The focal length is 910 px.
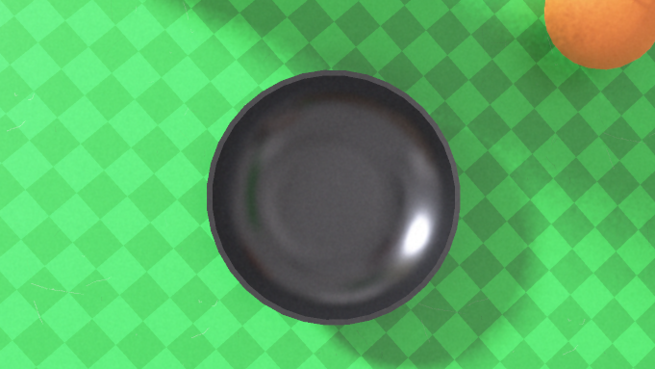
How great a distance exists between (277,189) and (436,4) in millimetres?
143

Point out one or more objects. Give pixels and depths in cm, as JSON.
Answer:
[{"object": "bowl", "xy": [333, 197], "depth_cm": 51.3}]

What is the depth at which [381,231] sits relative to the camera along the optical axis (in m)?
0.514

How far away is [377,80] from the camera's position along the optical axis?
495 millimetres

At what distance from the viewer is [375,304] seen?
492mm

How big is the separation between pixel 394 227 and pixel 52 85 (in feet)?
0.673

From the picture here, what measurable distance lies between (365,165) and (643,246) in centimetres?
17.4

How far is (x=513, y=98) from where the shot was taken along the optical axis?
53.1 centimetres

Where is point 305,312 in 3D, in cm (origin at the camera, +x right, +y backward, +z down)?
(-1.2, -48.6, 6.8)

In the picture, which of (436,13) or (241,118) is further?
(436,13)

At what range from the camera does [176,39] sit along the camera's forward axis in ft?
1.688

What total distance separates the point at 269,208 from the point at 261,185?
0.014 metres

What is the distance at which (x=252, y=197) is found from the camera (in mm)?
506

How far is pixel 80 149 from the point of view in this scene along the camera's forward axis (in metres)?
0.505

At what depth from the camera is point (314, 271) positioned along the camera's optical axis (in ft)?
1.664

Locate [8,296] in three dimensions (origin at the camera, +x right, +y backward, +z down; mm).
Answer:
(-172, -496, 60)
